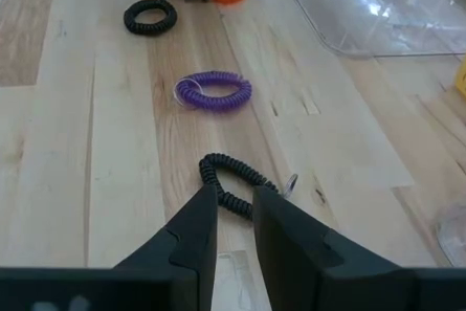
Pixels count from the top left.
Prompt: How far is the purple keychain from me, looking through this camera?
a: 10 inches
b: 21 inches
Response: a

